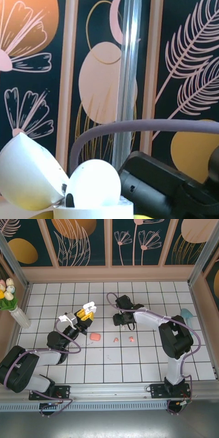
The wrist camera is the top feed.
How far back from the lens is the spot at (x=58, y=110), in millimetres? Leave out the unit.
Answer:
715
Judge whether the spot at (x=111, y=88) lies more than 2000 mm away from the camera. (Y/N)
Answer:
N.
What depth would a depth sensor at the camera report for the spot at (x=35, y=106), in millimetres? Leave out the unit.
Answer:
655
